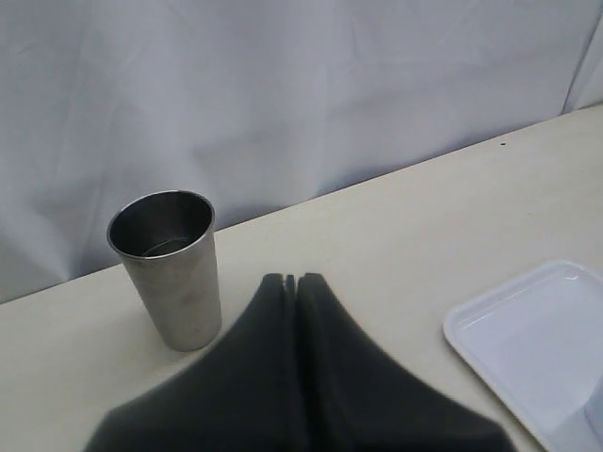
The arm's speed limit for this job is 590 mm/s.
> Which of the two, the surface at [194, 67] or the surface at [407, 42], is further from the camera?
surface at [407, 42]
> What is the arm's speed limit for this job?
The arm's speed limit is 590 mm/s.
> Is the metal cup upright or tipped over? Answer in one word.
Upright
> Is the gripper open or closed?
The gripper looks closed, with its dark fingers together.
> How far is the surface at [470, 319] from where the picture was taken? I need it in centimeters.
47.7
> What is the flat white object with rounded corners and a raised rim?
It is a white tray.
